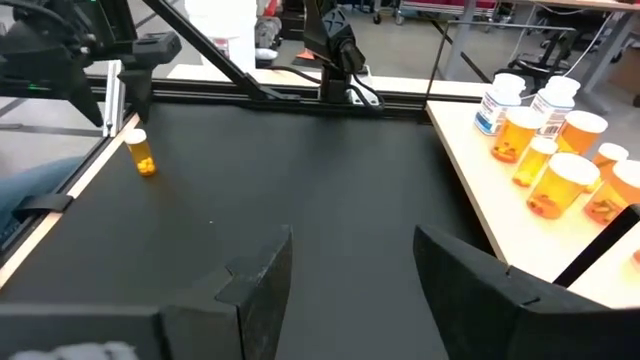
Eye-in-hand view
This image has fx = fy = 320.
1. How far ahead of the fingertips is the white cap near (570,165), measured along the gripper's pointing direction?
Still 23.3 cm.
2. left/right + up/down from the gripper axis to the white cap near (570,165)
Move 25.7 cm to the right and 4.9 cm down.
